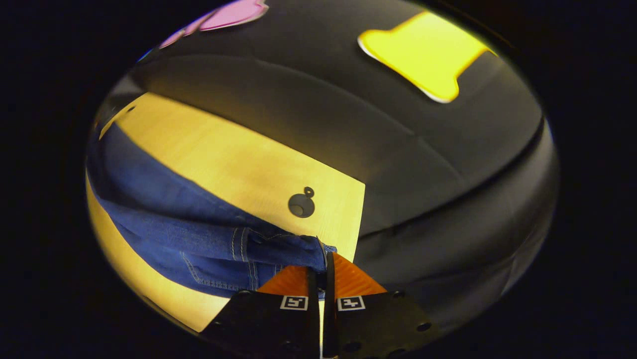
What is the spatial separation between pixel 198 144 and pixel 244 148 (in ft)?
0.431

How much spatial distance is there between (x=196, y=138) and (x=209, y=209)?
233 millimetres

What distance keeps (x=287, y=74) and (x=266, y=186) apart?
0.891ft

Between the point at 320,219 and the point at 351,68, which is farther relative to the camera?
the point at 320,219

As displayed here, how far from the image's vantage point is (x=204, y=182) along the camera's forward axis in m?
0.277

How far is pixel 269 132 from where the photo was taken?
0.390m

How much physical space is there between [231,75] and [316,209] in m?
0.406

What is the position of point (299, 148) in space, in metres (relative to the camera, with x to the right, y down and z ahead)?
(-0.055, -0.109, 0.424)

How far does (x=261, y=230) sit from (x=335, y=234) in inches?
6.68

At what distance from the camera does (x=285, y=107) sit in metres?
0.303

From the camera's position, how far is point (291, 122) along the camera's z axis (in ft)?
1.115

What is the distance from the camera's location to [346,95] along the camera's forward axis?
0.250 m

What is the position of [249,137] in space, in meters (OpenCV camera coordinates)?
(-0.192, -0.142, 0.392)

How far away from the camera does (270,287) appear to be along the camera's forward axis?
0.074 meters

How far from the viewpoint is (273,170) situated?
0.375 meters

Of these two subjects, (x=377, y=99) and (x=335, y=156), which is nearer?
(x=377, y=99)

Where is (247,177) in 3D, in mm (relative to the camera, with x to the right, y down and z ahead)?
(-163, -16, 335)

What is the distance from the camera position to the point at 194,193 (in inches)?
9.90

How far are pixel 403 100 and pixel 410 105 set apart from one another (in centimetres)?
1.9

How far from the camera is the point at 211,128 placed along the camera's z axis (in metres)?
0.350
